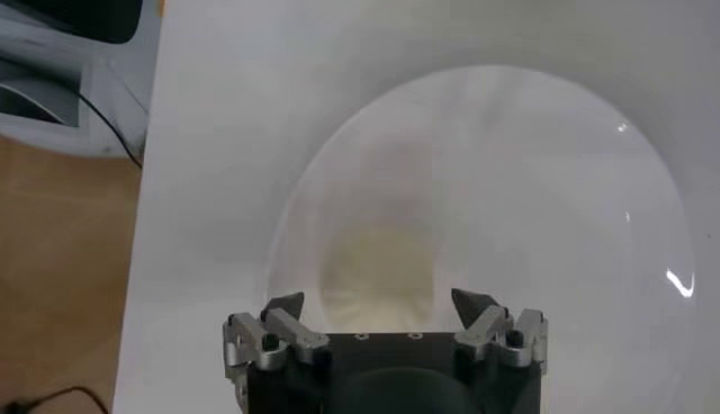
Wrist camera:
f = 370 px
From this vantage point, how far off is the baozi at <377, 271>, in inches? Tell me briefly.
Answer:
The baozi at <377, 271> is at a depth of 10.1 inches.
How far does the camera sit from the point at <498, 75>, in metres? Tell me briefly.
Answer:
The distance from the camera to the point at <498, 75> is 0.246 metres.
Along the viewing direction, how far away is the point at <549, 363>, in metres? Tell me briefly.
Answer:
The point at <549, 363> sits 0.284 metres from the camera.
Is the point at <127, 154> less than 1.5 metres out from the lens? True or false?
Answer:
True
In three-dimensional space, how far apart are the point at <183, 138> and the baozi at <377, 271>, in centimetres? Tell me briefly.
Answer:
The point at <183, 138> and the baozi at <377, 271> sit about 15.5 centimetres from each other.
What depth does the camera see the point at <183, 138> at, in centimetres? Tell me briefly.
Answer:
From where the picture was taken, the point at <183, 138> is about 24.1 centimetres away.
